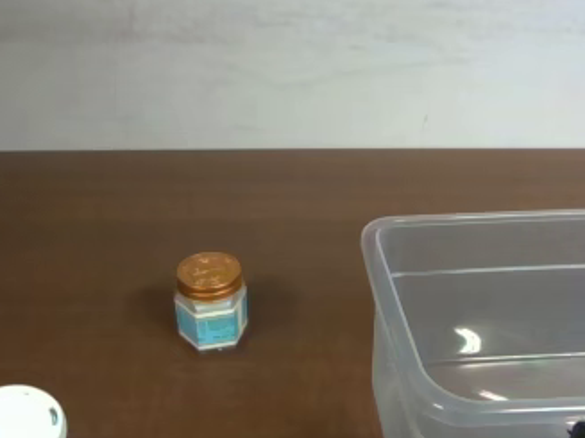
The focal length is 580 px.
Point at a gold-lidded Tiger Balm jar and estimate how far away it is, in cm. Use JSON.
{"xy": [210, 303], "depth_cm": 34.0}
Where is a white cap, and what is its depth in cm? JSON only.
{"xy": [16, 410], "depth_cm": 16.3}
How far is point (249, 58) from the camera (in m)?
0.569
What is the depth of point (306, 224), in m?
0.490
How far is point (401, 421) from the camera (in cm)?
23.2
